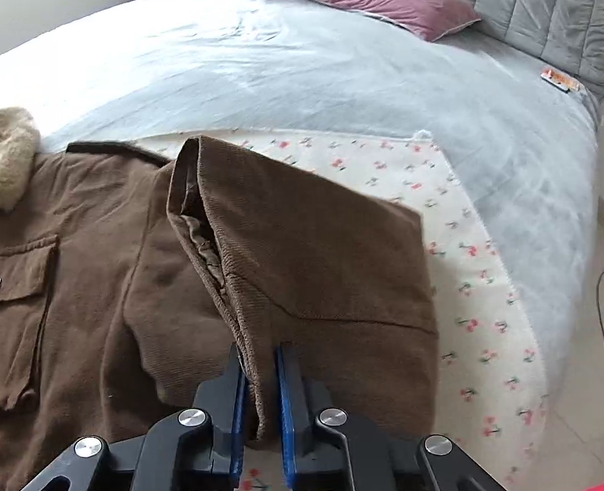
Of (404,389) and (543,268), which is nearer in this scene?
(404,389)

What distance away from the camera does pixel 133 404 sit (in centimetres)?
14.2

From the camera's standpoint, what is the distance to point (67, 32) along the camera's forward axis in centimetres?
81.0

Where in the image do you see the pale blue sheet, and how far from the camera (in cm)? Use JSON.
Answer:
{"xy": [318, 60], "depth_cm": 52.2}

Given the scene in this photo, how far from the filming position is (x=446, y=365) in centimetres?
19.5

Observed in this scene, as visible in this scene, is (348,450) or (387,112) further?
(387,112)

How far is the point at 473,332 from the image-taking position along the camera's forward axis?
0.695 feet

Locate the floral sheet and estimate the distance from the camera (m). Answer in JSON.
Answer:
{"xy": [484, 308], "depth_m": 0.226}

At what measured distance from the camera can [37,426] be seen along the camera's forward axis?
0.423 ft

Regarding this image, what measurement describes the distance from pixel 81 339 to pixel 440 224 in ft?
0.928

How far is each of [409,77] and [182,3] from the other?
914mm

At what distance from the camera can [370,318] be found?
0.531 ft

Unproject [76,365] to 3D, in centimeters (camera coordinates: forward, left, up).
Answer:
(15.4, 12.7, -6.8)

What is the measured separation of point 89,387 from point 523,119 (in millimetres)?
702

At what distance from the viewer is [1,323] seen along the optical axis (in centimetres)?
16.3

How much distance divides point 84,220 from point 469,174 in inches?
14.96

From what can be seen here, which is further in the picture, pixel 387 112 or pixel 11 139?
pixel 387 112

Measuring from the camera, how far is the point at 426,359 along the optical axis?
16.3 cm

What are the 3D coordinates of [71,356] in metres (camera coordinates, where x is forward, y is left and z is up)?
(0.157, 0.133, -0.064)
